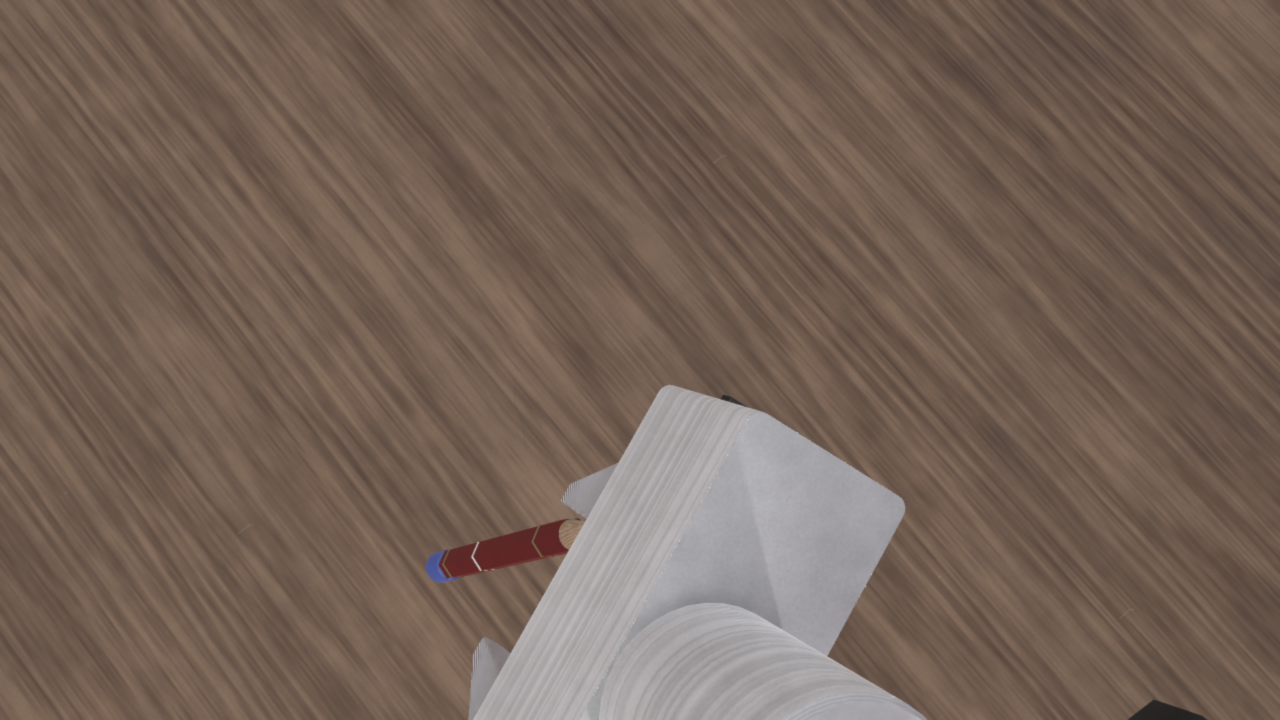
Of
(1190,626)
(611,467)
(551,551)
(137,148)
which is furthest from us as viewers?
(137,148)

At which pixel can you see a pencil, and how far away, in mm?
[504,551], 460 mm

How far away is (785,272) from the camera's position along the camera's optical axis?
0.817 meters

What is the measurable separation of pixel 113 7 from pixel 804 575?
0.664 meters

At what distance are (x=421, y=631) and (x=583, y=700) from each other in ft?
1.523

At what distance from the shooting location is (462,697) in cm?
76.1

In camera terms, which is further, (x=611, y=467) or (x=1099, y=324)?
(x=1099, y=324)

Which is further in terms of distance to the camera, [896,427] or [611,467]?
[896,427]

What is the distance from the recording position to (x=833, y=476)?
0.332 m

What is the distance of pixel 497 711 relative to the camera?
1.163 ft

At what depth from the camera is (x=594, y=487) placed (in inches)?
16.03

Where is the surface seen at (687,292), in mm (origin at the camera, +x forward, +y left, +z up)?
(814, -25, 36)

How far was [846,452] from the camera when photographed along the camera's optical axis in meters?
0.793

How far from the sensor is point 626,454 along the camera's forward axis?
1.211 feet

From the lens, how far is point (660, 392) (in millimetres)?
371

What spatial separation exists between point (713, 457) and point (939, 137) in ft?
1.800

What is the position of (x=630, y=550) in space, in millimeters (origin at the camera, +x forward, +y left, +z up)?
(339, 2, -42)

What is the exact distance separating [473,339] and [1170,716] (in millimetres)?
631
